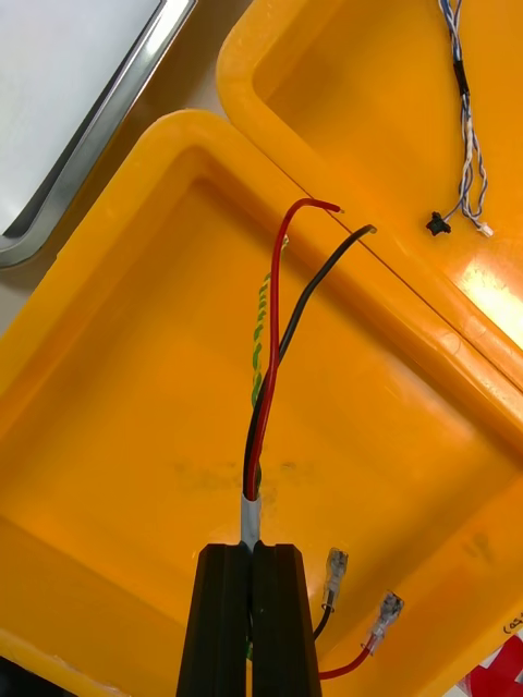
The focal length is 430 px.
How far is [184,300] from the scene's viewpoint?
26.4cm

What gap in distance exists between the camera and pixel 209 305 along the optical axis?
10.44 inches

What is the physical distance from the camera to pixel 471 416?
29.3cm

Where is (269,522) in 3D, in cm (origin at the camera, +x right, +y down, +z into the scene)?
(1.3, 12.5, 30.8)

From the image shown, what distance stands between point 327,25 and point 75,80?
0.139 metres

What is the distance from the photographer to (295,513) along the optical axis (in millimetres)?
307

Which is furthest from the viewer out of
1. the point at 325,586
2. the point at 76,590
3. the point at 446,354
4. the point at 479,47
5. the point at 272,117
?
the point at 325,586

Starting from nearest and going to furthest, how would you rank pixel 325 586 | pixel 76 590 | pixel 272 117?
pixel 272 117
pixel 76 590
pixel 325 586

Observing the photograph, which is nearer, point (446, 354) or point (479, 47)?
point (446, 354)

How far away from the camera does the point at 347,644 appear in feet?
1.103

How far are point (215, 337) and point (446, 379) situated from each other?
0.467 feet

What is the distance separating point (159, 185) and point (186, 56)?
9.7 centimetres

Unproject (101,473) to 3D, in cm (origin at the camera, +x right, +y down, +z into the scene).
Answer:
(-10.2, 8.5, 29.1)

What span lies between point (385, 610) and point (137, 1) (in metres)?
0.419

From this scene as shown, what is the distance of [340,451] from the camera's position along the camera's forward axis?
29.6cm

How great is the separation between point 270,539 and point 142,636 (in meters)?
0.113

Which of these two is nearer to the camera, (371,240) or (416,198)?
(371,240)

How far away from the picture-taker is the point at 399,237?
200 mm

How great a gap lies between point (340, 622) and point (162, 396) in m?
0.233

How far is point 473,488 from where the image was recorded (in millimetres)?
310

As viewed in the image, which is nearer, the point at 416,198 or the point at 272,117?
the point at 272,117

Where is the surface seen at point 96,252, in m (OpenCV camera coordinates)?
(-0.070, -0.043, 0.192)

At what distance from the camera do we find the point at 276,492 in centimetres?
30.2
